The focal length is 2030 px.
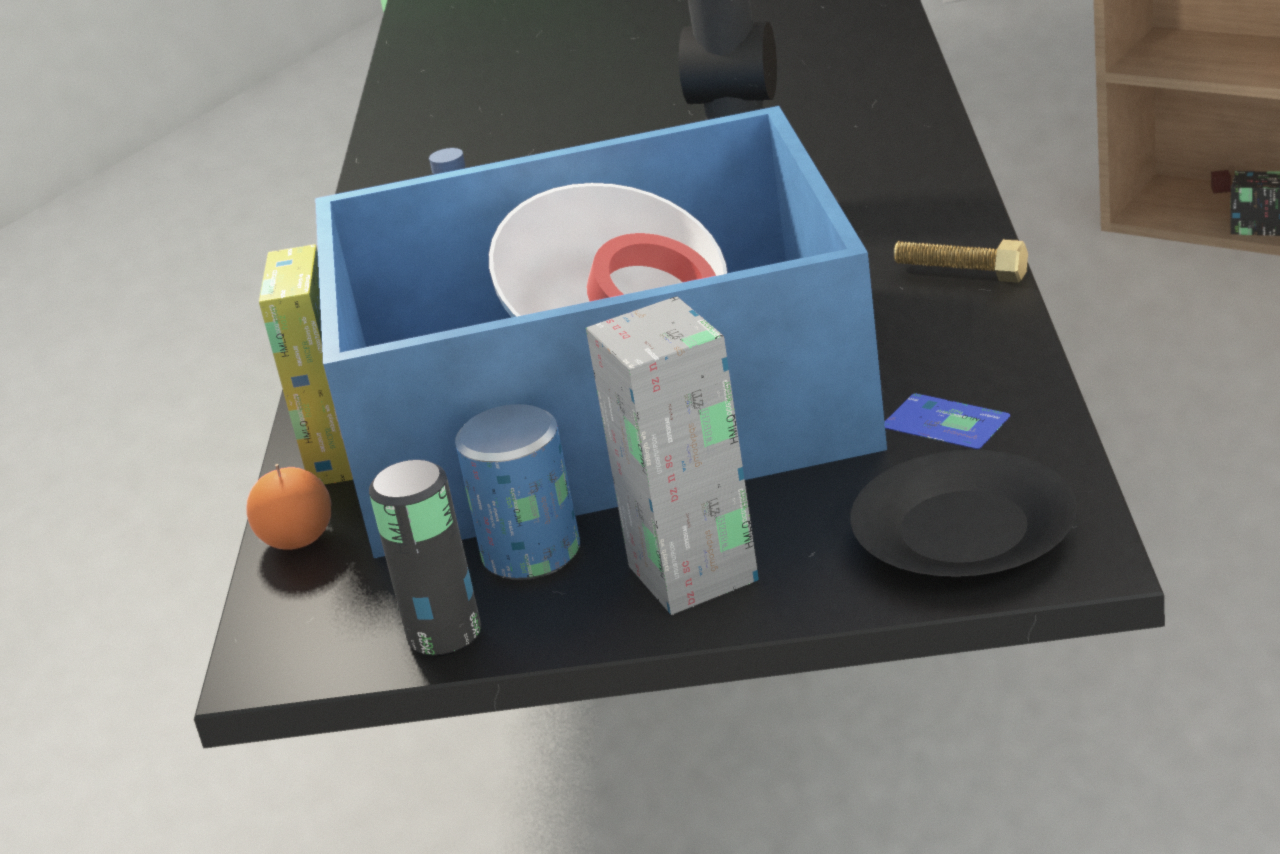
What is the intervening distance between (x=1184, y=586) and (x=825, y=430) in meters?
1.082

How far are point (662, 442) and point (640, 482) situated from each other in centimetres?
4.0

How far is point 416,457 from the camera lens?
58.79 inches

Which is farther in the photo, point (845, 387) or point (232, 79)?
point (232, 79)

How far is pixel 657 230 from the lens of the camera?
1.683m

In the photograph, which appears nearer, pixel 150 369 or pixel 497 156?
pixel 497 156

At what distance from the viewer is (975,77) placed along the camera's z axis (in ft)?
12.838

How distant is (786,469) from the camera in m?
1.549

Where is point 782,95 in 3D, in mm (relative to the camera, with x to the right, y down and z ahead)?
(154, -358, 2189)

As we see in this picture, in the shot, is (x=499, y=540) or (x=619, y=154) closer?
(x=499, y=540)

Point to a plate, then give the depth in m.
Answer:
(963, 513), 1.460 m

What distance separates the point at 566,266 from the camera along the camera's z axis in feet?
5.492

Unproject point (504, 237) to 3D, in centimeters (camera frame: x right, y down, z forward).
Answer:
(-10.9, -15.3, 163.6)

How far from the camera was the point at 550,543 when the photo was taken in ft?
4.797

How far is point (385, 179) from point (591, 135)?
0.225 metres

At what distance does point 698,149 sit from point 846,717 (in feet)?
2.857

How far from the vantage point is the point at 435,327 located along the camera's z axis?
176.4 cm

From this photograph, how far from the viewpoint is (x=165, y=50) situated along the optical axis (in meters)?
4.239
